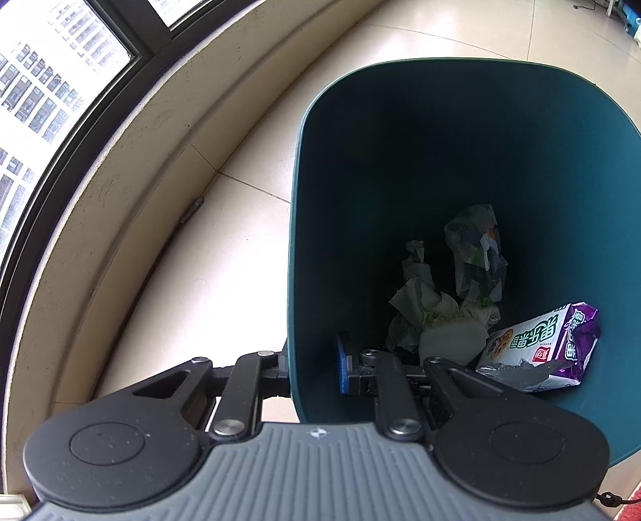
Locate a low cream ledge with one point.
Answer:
(120,160)

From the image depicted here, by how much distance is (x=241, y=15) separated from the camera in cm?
39.8

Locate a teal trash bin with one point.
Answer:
[460, 132]

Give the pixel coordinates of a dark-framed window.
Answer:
(40, 92)

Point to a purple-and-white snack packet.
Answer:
(545,344)

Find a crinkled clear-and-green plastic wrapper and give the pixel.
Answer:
[478,252]
